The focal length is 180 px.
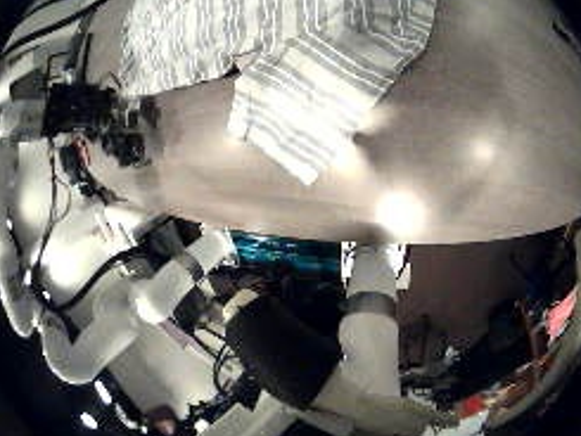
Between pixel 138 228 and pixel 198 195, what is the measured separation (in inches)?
63.09

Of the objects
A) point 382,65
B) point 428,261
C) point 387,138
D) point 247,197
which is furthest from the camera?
point 428,261

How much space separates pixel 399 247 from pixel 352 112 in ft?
0.958

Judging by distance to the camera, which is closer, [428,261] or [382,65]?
[382,65]

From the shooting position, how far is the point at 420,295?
121.5 cm

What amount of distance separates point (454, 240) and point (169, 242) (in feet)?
5.755

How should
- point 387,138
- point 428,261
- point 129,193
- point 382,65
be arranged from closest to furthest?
1. point 382,65
2. point 387,138
3. point 129,193
4. point 428,261

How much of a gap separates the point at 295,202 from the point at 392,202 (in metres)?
0.147

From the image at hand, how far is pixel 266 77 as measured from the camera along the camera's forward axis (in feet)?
0.613

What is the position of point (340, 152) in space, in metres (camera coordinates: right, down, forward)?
(0.066, -0.085, 0.221)

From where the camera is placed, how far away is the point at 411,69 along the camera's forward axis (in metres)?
0.135

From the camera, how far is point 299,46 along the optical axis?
156 mm

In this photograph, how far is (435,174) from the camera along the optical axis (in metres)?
0.185

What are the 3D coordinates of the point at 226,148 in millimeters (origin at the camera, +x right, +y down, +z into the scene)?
(-111, -119, 284)

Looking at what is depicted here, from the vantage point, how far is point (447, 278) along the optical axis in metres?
1.054

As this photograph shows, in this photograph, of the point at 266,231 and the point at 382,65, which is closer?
the point at 382,65

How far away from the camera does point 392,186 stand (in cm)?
21.5

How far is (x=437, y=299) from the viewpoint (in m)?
1.176

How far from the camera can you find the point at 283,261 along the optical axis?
19.83 inches

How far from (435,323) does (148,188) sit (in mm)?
2355

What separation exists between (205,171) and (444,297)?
6.037ft

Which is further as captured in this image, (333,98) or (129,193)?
(129,193)

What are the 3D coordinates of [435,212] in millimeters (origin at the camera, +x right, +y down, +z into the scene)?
(202, -4, 208)
